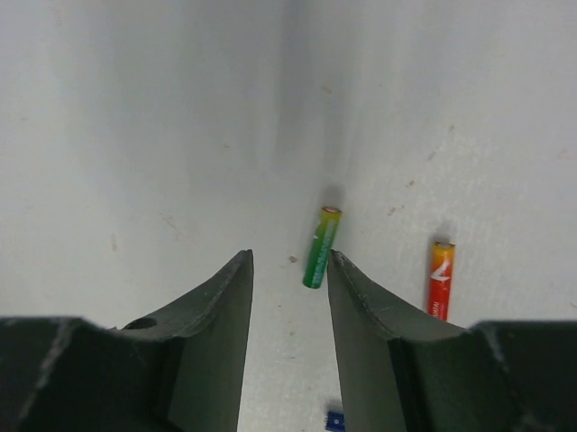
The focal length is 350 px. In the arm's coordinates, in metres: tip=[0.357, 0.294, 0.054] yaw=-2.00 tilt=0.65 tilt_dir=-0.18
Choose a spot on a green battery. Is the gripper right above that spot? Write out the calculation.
Green battery: pixel (321, 247)
Where the gripper would land: (302, 233)
Gap right in the image ≈ 0.011 m
Gap up in the image ≈ -0.005 m
Image right, in the arm's axes = (cos(yaw), sin(yaw)) = (cos(-2.00), sin(-2.00)) = (-0.416, -0.909)
Image up, in the arm's axes = (-sin(yaw), cos(yaw)) = (0.909, -0.416)
Move = gap right * image right + gap up * image up = 0.011 * (-0.416, -0.909) + (-0.005) * (0.909, -0.416) = (-0.009, -0.008) m
Goal = tip + move = (0.357, 0.294) + (-0.009, -0.008) = (0.348, 0.286) m
Length of the move = sqrt((-0.009)^2 + (-0.008)^2) = 0.012 m
Lined up (within 0.02 m)? 0.012 < 0.02, so yes
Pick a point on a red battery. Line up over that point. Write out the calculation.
Red battery: pixel (441, 279)
Where the gripper would land: (302, 233)
Gap right in the image ≈ 0.069 m
Gap up in the image ≈ -0.018 m
Image right, in the arm's axes = (cos(yaw), sin(yaw)) = (cos(-2.00), sin(-2.00)) = (-0.416, -0.909)
Image up, in the arm's axes = (-sin(yaw), cos(yaw)) = (0.909, -0.416)
Move = gap right * image right + gap up * image up = 0.069 * (-0.416, -0.909) + (-0.018) * (0.909, -0.416) = (-0.045, -0.055) m
Goal = tip + move = (0.357, 0.294) + (-0.045, -0.055) = (0.312, 0.239) m
Length of the move = sqrt((-0.045)^2 + (-0.055)^2) = 0.071 m
Lined up before the move (within 0.02 m)? 0.071 >= 0.02, so no
